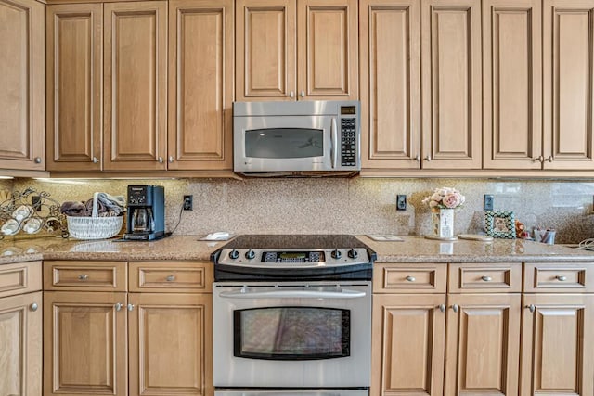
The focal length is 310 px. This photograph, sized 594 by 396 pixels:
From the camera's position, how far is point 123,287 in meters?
1.51

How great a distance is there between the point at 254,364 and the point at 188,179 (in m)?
1.28

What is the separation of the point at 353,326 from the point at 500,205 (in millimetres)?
1439

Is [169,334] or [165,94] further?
[165,94]

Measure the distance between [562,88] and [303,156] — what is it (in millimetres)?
1578

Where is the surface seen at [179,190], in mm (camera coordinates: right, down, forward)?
(-826, -52, 2162)

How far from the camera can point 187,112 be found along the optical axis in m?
1.83

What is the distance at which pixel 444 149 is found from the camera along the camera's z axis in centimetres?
182

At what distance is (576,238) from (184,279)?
2556 mm

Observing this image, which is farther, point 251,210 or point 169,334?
point 251,210

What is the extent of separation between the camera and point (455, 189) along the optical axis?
1981mm

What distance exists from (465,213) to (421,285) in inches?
36.4

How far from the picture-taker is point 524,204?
213 centimetres

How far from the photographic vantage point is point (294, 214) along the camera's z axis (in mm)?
2148

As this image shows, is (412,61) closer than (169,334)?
No

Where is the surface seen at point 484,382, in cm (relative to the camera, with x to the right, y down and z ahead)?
(91, 90, 149)

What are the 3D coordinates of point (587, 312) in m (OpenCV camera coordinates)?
(1.41, 0.56, 1.49)

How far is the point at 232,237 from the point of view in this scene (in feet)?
6.54

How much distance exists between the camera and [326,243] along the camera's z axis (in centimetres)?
175

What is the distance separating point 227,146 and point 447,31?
1468 mm

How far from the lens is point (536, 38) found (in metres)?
1.80
